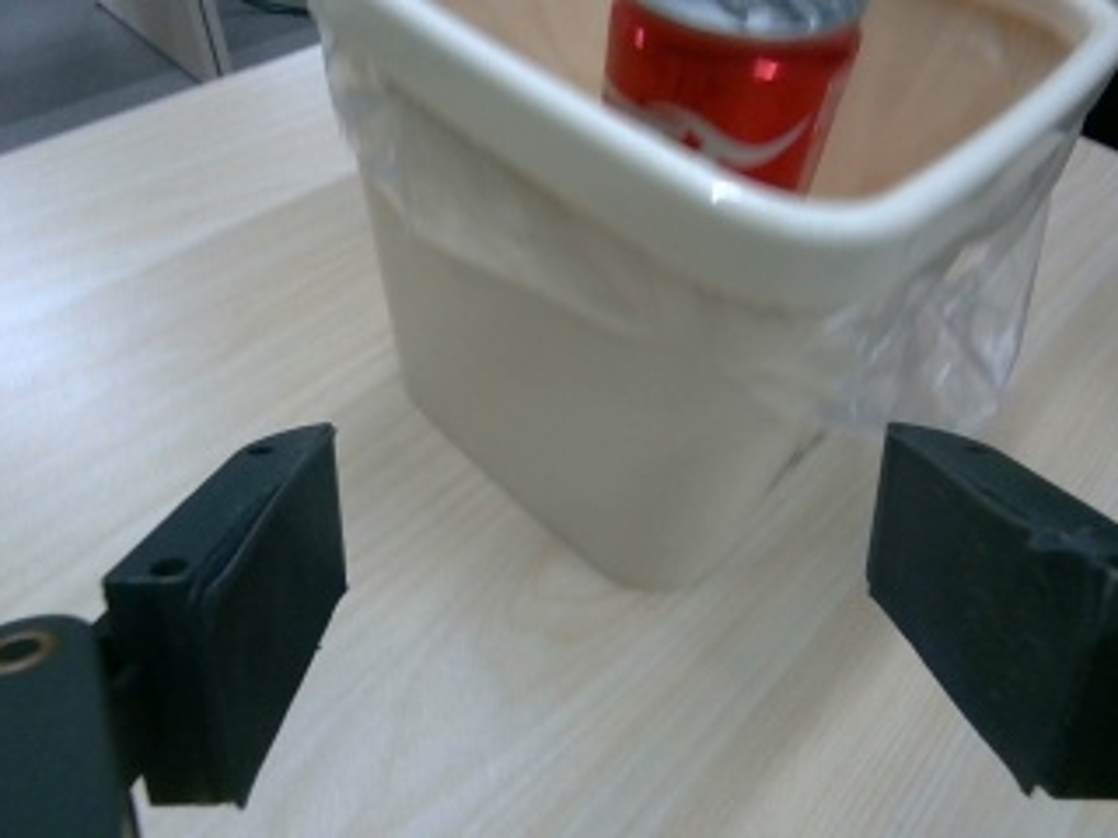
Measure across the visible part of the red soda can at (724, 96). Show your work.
Real size ~ 5.1 cm
Edges: (606, 96), (840, 96)
Size in pixels = 840 - 606 = 234 px
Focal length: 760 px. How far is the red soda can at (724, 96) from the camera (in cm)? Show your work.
Depth = focal length * real size / size in pixels = 760 * 5.1 / 234 = 16.6 cm
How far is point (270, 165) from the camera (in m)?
0.369
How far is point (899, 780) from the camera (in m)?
0.213
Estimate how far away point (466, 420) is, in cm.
25.3
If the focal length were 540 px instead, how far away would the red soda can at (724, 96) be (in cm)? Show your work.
Depth = focal length * real size / size in pixels = 540 * 5.1 / 234 = 11.8 cm
